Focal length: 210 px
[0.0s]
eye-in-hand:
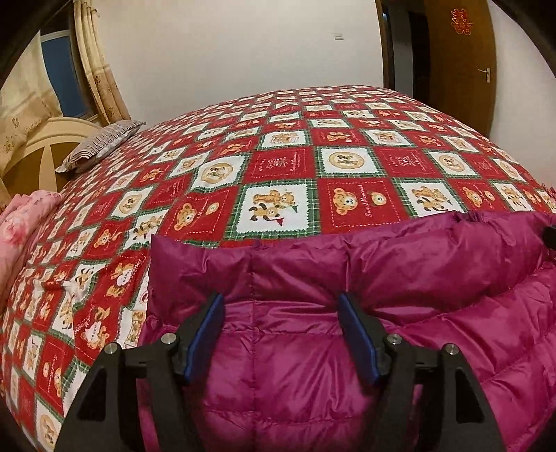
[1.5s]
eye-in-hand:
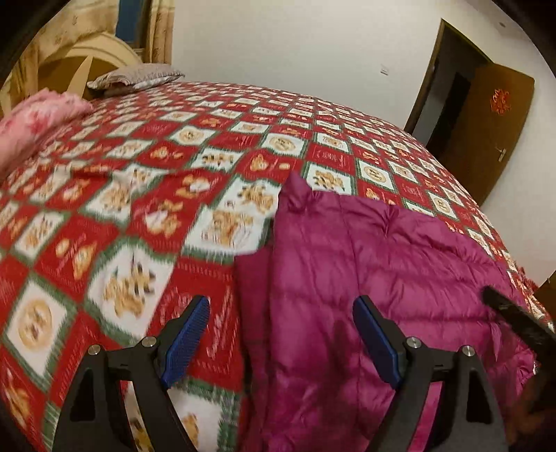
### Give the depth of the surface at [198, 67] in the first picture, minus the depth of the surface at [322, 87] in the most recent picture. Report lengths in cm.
-25.2 cm

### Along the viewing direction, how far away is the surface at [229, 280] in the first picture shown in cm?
12.9 cm

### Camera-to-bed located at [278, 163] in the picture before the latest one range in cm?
28.9 cm

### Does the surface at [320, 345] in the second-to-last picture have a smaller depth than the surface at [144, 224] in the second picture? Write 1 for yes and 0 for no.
1

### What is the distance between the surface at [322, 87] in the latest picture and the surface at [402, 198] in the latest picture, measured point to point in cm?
153.0 cm

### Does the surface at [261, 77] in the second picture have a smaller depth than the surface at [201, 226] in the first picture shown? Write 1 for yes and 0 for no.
0

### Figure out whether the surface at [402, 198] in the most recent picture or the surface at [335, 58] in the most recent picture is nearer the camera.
the surface at [402, 198] in the most recent picture

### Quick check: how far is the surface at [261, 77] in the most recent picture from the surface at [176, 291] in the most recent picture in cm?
177.5 cm

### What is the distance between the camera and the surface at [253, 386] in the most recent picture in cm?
10.5 cm

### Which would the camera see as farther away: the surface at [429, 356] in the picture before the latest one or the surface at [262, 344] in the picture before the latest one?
the surface at [262, 344] in the picture before the latest one

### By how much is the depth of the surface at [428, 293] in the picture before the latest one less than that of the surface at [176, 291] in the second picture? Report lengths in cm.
4.5 cm

